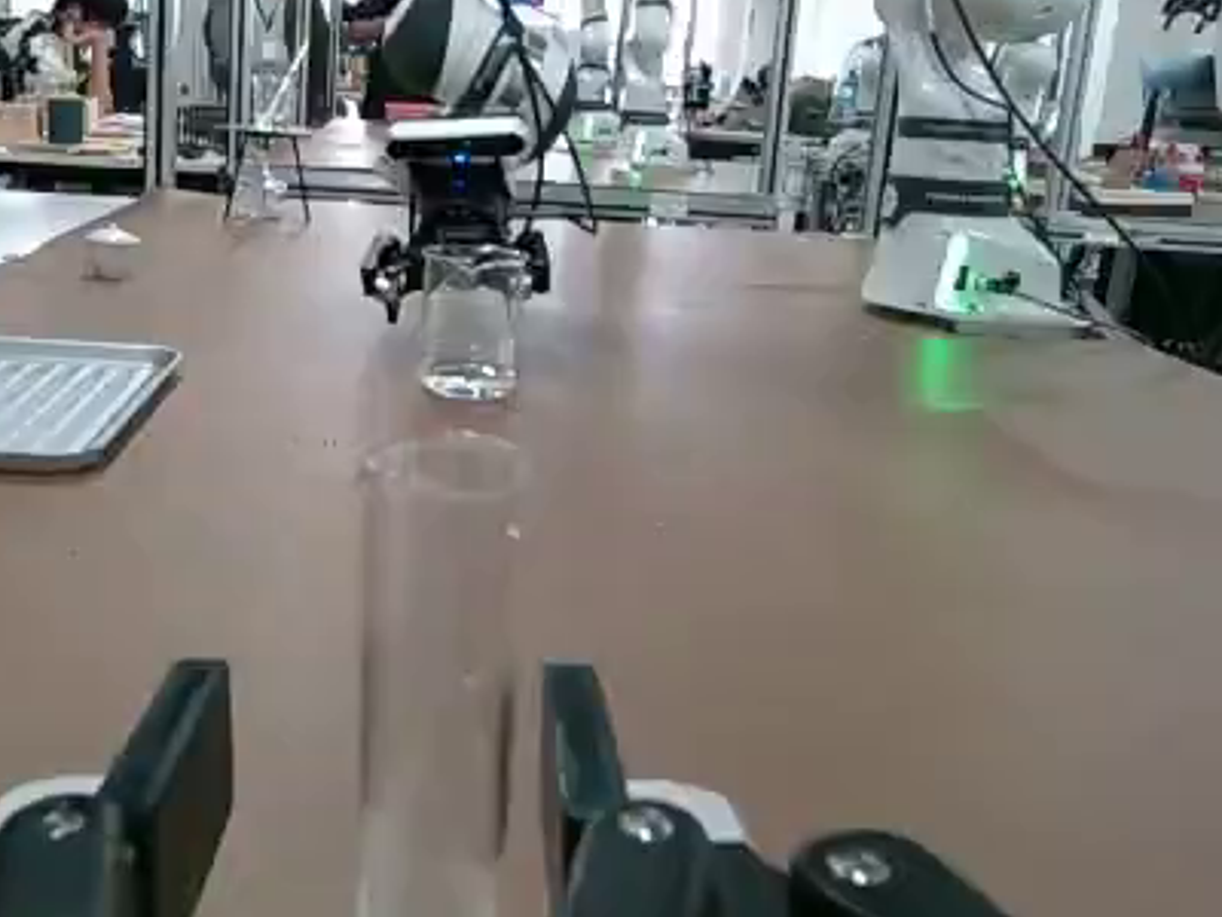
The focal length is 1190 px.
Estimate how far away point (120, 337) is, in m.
0.943
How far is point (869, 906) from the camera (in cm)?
9.4
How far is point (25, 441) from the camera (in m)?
0.660
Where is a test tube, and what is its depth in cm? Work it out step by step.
Location: (441, 496)
Endpoints: (362, 737), (508, 742)
Size in pixels = sqrt((508 - 362)^2 + (742 - 737)^2) = 146 px
Physical size ≈ 1.7 cm
Depth = focal length * physical size / size in pixels = 1190 * 1.7 / 146 = 13.9 cm
